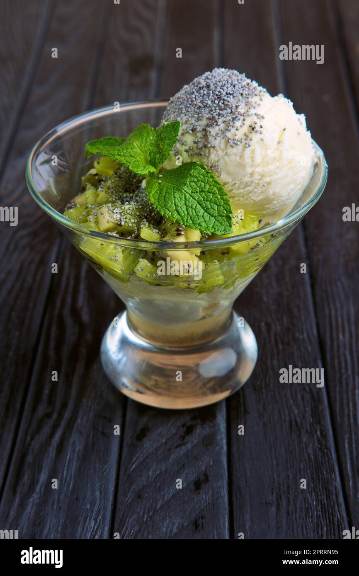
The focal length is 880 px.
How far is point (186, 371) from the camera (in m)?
0.356
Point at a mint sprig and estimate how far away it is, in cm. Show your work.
Pixel: (174, 184)
Edge pixels: (107, 136), (230, 227)
Span in pixels = √((230 - 107)² + (227 - 136)²) = 153 px
Physical span ≈ 5.3 cm
Depth = focal length · physical span / span in pixels = 880 · 5.3 / 153 = 30.5 cm
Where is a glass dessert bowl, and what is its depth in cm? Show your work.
Pixel: (159, 301)
Edge pixels: (72, 119), (231, 393)
Span in pixels = √((231 - 72)² + (393 - 119)²) = 317 px
Physical span ≈ 12.5 cm
Depth = focal length · physical span / span in pixels = 880 · 12.5 / 317 = 34.7 cm
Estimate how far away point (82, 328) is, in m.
0.384
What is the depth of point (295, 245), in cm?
42.4
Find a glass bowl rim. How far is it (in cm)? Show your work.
Pixel: (145, 243)
Edge pixels: (27, 162), (299, 218)
Span in pixels = √((299 - 27)² + (218 - 162)²) = 278 px
Physical span ≈ 9.6 cm
Depth = focal length · physical span / span in pixels = 880 · 9.6 / 278 = 30.4 cm
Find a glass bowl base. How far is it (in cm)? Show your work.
Pixel: (178, 366)
Edge pixels: (103, 367), (254, 366)
Span in pixels = √((254 - 103)² + (367 - 366)²) = 151 px
Physical span ≈ 6.2 cm
Depth = focal length · physical span / span in pixels = 880 · 6.2 / 151 = 36.1 cm
